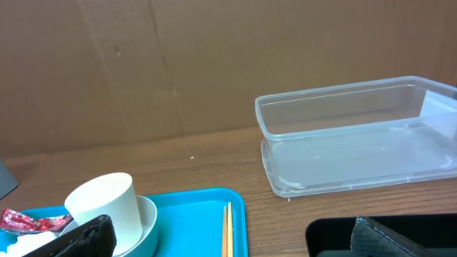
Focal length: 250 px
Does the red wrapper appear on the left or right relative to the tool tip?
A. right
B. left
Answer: B
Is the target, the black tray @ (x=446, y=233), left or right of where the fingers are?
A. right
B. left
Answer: A
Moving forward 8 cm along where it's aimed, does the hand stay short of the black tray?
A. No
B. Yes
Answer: B
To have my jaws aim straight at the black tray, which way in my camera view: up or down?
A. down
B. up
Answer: A
